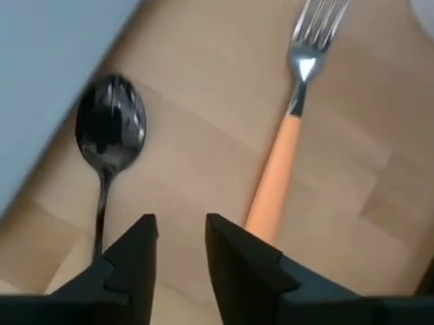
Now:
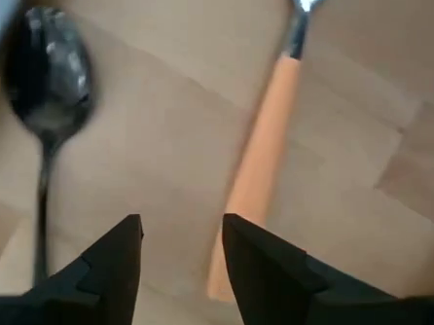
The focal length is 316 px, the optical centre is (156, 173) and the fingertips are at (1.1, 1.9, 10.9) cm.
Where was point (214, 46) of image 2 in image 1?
[236, 104]
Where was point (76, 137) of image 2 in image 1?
[128, 170]
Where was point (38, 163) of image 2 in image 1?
[98, 192]
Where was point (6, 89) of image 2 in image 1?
[76, 134]
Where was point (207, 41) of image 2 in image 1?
[231, 101]
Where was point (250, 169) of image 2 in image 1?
[264, 197]
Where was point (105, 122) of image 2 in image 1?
[151, 159]
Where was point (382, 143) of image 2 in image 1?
[363, 182]
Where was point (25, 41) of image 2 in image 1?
[98, 100]
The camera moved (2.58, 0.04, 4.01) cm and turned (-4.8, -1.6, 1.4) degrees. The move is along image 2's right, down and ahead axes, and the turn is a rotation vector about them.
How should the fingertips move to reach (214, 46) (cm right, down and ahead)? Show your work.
Match in image 1: (236, 104)
Lens distortion: small
Corrected for the turn = (236, 104) rotated by (4.8, 1.6, -1.4) degrees = (245, 73)
Disparity in x = 245 - 214 = 31 px
Pixels from centre = 245 - 156 = 89 px
Depth = (focal length * move right - pixels from centre * move ahead) / disparity = (316 * 2.58 - 89 * 4.01) / 31 = (815.28 - 356.89) / 31 = 458.39 / 31 = 14.8 cm
Right of the camera = (x - centre x) * depth / focal length = (214 - 156) * 14.8 / 316 = 2.7 cm
Down from the camera = (y - centre y) * depth / focal length = (46 - 173) * 14.8 / 316 = -5.9 cm
From the fingertips = (right, down, depth) - fingertips = (2.7, -5.9, 14.8) - (1.1, 1.9, 10.9) = (1.6, -7.8, 3.9) cm
Between the fingers? no
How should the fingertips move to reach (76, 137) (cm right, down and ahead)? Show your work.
Match in image 1: (128, 170)
Lens distortion: small
Corrected for the turn = (128, 170) rotated by (4.8, 1.6, -1.4) degrees = (136, 144)
Disparity in x = 136 - 76 = 60 px
Pixels from centre = 136 - 156 = -20 px
Depth = (focal length * move right - pixels from centre * move ahead) / disparity = (316 * 2.58 - (-20) * 4.01) / 60 = (815.28 - (-80.2)) / 60 = 895.48 / 60 = 14.9 cm
Right of the camera = (x - centre x) * depth / focal length = (76 - 156) * 14.9 / 316 = -3.8 cm
Down from the camera = (y - centre y) * depth / focal length = (137 - 173) * 14.9 / 316 = -1.7 cm
From the fingertips = (right, down, depth) - fingertips = (-3.8, -1.7, 14.9) - (1.1, 1.9, 10.9) = (-4.9, -3.6, 4.0) cm
Between the fingers? no
